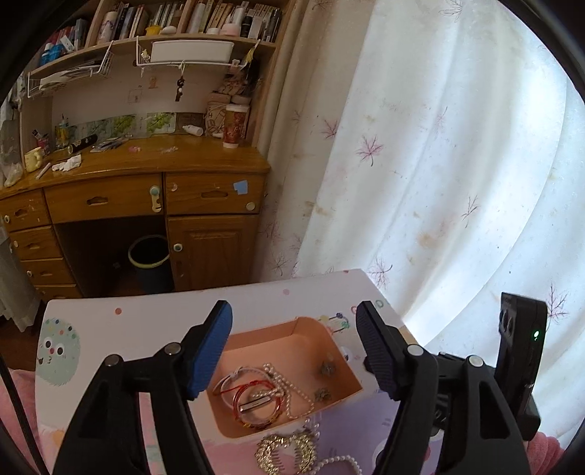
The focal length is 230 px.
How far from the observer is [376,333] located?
9.0 centimetres

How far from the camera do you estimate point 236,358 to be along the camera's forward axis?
10.79 inches

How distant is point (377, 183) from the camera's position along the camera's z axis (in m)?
0.43

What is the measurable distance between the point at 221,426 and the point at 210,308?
0.19m

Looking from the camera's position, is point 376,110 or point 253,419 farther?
point 376,110

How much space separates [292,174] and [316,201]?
0.17m

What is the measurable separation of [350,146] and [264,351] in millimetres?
378

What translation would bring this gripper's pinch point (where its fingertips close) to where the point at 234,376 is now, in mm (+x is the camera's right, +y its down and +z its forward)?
(-71, 127, 114)

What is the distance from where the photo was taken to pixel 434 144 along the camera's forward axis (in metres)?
0.28

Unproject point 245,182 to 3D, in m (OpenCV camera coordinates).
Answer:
(-0.148, -0.214, 0.702)

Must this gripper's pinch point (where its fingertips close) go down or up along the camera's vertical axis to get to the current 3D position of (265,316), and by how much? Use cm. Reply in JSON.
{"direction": "down", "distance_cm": 7.5}

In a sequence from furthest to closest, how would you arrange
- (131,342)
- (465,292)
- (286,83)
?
(286,83), (465,292), (131,342)

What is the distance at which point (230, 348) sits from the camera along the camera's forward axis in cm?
27.8

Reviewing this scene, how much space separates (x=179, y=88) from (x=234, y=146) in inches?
12.98

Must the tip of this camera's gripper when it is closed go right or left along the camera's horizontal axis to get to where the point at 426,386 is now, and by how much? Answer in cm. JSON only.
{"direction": "right", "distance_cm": 4.5}

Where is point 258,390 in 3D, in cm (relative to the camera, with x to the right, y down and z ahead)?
(-3.9, 16.7, 22.4)

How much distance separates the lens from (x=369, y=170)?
41.9 cm

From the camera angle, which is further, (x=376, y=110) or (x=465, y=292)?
(x=376, y=110)

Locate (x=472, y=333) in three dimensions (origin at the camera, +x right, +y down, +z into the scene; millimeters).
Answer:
(282, 133, 248)

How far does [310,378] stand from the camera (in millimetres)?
274

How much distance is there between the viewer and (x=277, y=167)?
0.70m

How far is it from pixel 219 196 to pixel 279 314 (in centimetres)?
48.9

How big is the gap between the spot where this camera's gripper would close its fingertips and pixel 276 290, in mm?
269

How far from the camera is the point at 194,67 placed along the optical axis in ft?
2.41

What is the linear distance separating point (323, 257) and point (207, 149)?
59.6 centimetres

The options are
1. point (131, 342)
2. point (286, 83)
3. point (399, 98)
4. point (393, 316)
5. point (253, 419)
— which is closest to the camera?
point (253, 419)

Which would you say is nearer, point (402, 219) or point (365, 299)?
point (402, 219)
